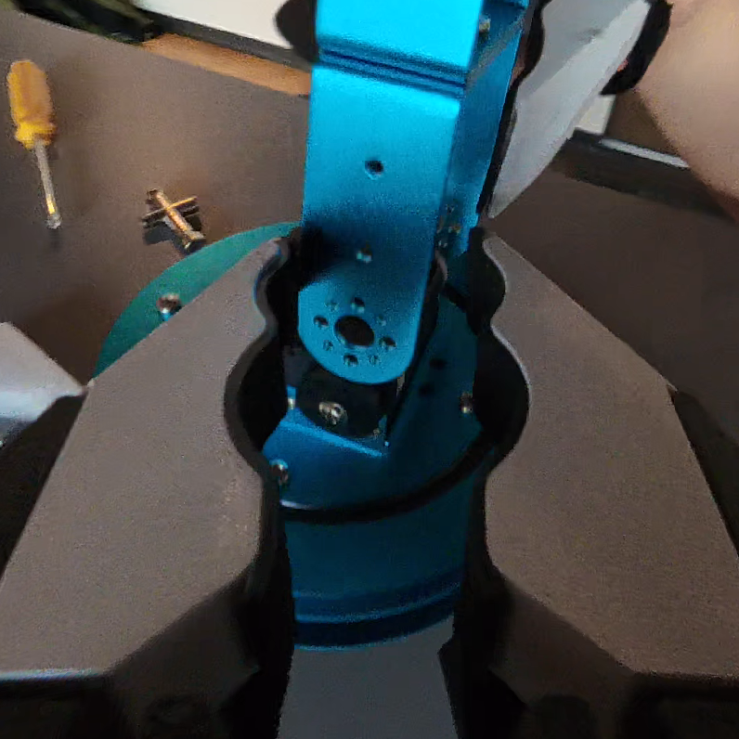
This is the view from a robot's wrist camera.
- greater camera distance (the surface at 592,337, the surface at 63,679): The surface at 592,337
- distance camera to the surface at 619,20: 17 centimeters
- nearer item, the surface at 180,117 vs the surface at 293,373: The surface at 293,373
